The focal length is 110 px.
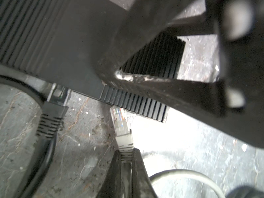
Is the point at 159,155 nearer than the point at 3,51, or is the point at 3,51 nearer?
the point at 3,51

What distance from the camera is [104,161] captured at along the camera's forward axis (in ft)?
0.325

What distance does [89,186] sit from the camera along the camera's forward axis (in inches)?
3.76

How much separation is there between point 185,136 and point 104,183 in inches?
3.68

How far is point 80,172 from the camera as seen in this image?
9.4cm

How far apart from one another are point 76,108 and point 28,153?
1.79 inches

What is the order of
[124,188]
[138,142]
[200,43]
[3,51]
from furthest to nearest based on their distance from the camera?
[200,43]
[138,142]
[124,188]
[3,51]

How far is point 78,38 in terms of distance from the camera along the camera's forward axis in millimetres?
77

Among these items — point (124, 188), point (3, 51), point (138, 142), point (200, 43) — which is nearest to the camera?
point (3, 51)

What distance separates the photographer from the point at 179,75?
0.405 feet

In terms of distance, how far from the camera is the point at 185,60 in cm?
12.6

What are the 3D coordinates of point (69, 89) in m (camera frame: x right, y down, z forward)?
(-0.042, -0.006, 0.073)

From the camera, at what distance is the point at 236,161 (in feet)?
0.469

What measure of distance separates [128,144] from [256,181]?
0.179 m

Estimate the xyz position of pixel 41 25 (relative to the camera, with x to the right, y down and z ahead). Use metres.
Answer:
(-0.061, -0.046, 0.070)

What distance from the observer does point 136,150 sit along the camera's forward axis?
0.090 metres

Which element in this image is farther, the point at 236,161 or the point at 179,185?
the point at 236,161

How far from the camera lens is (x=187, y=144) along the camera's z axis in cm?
12.4

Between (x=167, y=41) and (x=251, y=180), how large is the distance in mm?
188

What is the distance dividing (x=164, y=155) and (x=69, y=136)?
0.295 feet

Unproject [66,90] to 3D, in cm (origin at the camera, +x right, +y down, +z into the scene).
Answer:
(-4.4, -0.5, 7.3)

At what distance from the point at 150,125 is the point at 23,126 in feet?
0.343
